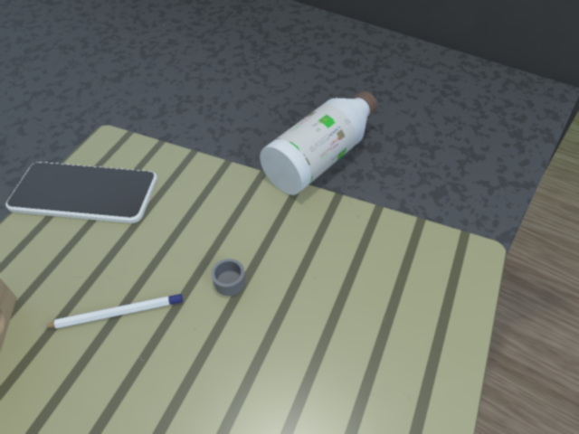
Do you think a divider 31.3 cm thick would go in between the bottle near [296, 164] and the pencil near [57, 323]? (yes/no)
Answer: No.
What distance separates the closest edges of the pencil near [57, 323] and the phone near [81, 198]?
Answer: 10.0 cm.
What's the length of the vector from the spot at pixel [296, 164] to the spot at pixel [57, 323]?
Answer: 26.6 cm.
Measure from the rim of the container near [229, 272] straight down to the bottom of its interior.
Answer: 1.5 cm.
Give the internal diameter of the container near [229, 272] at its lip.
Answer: 2.5 cm.
